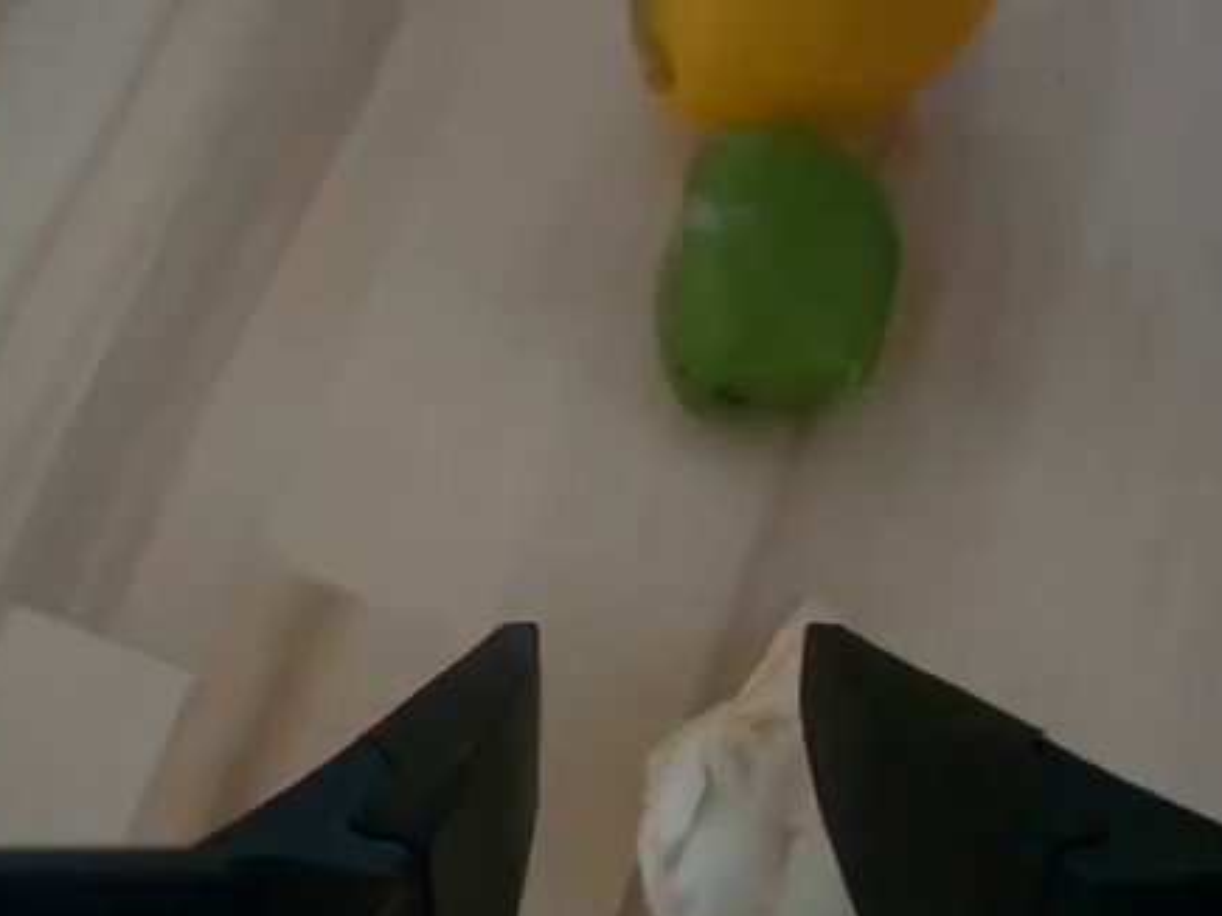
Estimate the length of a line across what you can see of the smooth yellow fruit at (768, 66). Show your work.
Actual size ≈ 5.5 cm
Edge pixels: (650, 66), (942, 66)
Size in the image = 942 - 650 = 292 px
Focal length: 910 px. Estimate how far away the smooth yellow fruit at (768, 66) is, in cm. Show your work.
Depth = focal length * actual size / size in the image = 910 * 5.5 / 292 = 17.1 cm
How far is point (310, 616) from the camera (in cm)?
18.1
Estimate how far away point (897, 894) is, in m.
0.081
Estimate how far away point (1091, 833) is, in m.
0.060
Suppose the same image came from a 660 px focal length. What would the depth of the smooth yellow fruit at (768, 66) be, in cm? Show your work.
Depth = focal length * actual size / size in the image = 660 * 5.5 / 292 = 12.4 cm
